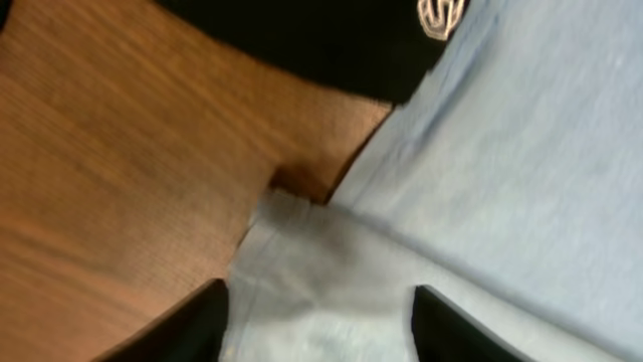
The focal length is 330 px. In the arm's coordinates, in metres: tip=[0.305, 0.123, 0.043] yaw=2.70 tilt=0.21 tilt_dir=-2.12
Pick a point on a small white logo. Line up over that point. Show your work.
Small white logo: pixel (438, 21)
Spot straight below the gripper: (318, 230)
Gap right in the image ≈ 0.043 m
Gap up in the image ≈ 0.084 m
Image right, in the arm's axes = (cos(yaw), sin(yaw)) = (cos(2.70), sin(2.70)) = (-0.904, 0.427)
Image up, in the arm's axes = (-sin(yaw), cos(yaw)) = (-0.427, -0.904)
Move = gap right * image right + gap up * image up = 0.043 * (-0.904, 0.427) + 0.084 * (-0.427, -0.904) = (-0.075, -0.058) m
New position = tip + move = (0.305, 0.123) + (-0.075, -0.058) = (0.230, 0.065) m
Length of the move = sqrt((-0.075)^2 + (-0.058)^2) = 0.095 m
Lined up before the move (within 0.02 m)? 0.095 >= 0.02, so no
